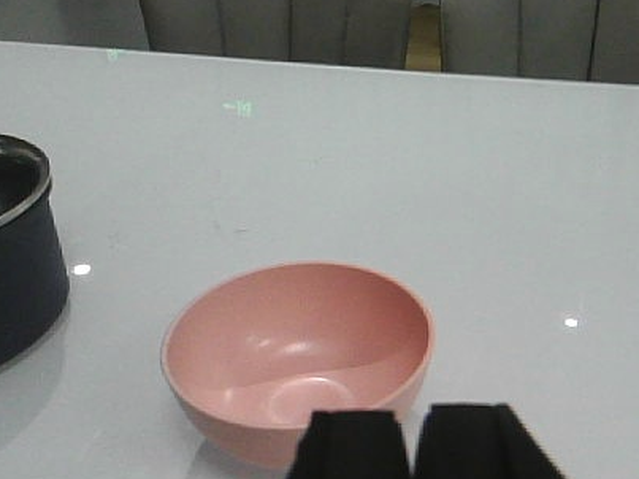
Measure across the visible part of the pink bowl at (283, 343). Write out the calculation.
Real span ≈ 13.2 cm
Opposite edges: (181, 404), (421, 305)
Span in the image = √((421 − 181)² + (404 − 305)²) = 260 px
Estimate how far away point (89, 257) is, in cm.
56.0
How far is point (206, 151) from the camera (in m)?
0.715
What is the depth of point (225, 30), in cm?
139.4
